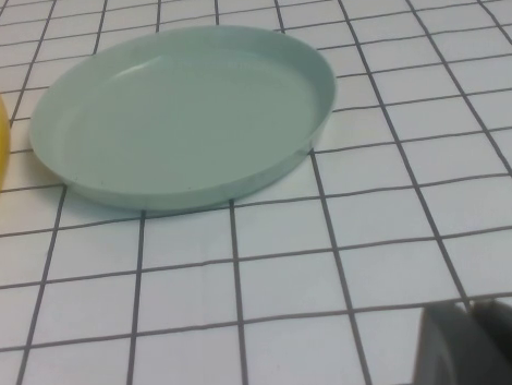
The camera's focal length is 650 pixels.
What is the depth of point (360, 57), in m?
0.421
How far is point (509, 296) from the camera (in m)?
0.269
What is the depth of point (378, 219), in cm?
31.1
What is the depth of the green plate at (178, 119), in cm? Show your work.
True size: about 17.3 cm
Edges: (30, 140), (333, 98)
Apparent size = sqrt((333 - 30)^2 + (140 - 98)^2) = 306 px
Distance = focal length * true size / apparent size = 650 * 17.3 / 306 = 36.7 cm
